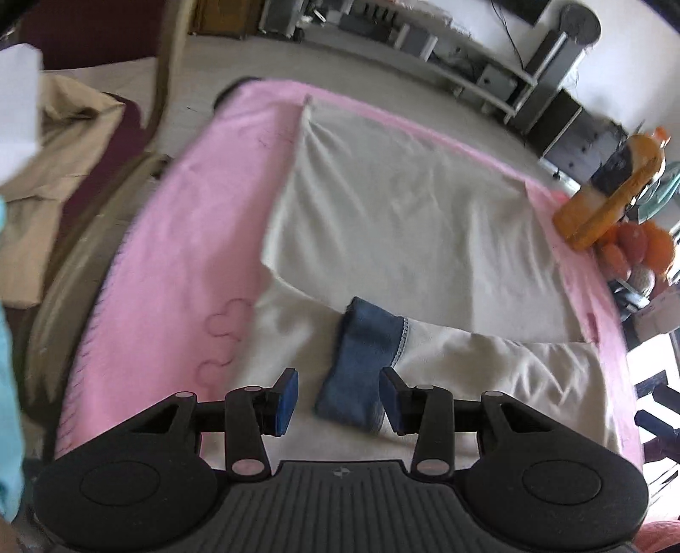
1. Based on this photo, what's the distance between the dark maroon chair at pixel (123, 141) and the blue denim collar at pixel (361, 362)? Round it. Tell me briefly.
The distance is about 31 cm.
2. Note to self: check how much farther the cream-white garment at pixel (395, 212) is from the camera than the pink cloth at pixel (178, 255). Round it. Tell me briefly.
Around 10 cm deeper.
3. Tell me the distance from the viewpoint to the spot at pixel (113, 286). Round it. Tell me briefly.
Around 20 cm.
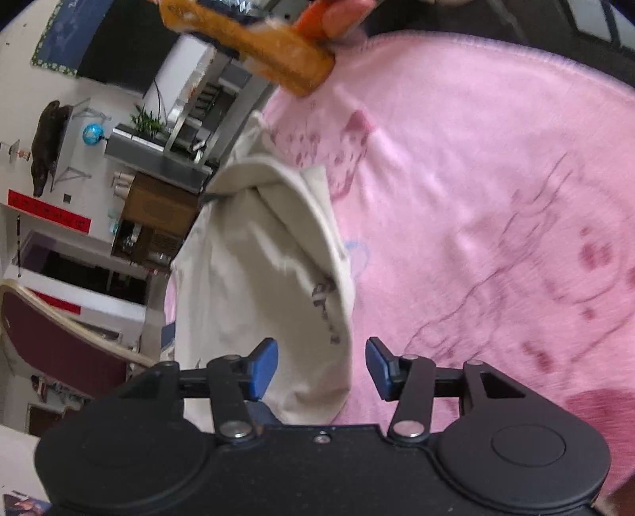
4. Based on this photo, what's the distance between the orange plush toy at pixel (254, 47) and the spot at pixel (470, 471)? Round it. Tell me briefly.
The distance is about 41 cm.
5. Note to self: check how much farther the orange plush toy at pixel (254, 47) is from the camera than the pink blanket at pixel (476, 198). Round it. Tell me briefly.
Around 13 cm deeper.
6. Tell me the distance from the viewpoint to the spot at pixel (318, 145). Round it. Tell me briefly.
Around 29 cm.
